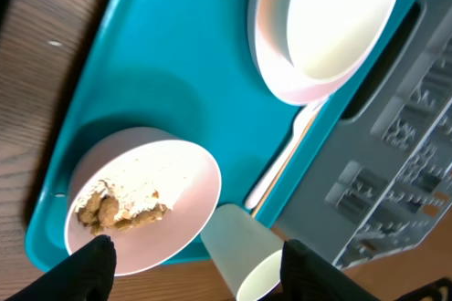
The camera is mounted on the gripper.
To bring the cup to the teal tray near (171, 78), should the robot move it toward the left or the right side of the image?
left
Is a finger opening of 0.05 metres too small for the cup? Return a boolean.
true
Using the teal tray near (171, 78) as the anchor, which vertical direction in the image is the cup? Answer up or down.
down
